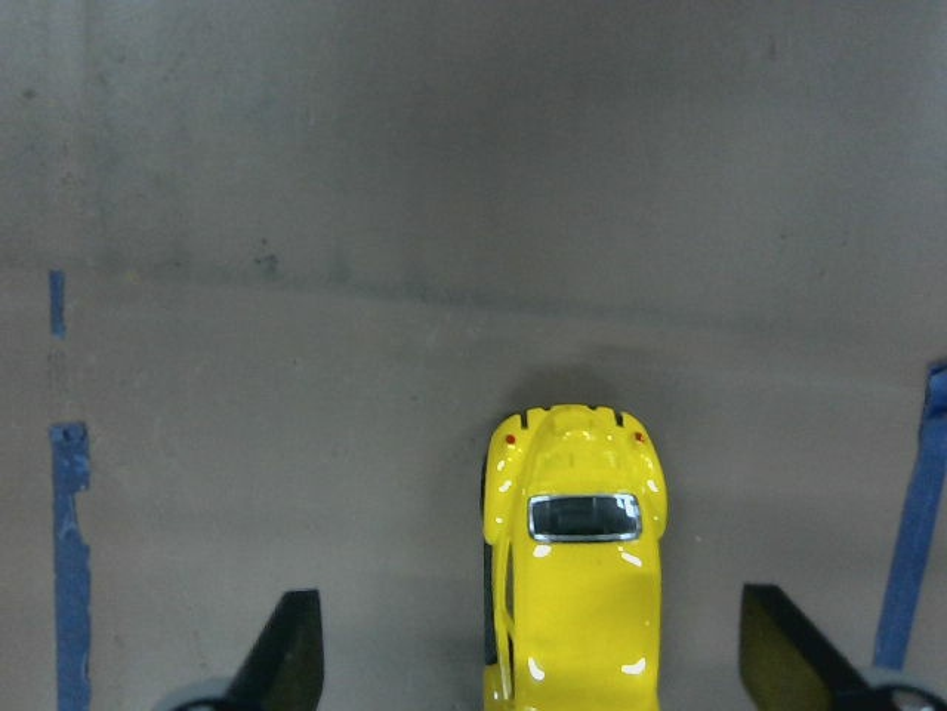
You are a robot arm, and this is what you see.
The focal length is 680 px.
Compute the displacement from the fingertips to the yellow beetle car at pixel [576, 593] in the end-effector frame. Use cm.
right by 1 centimeter, up by 1 centimeter, back by 0 centimeters
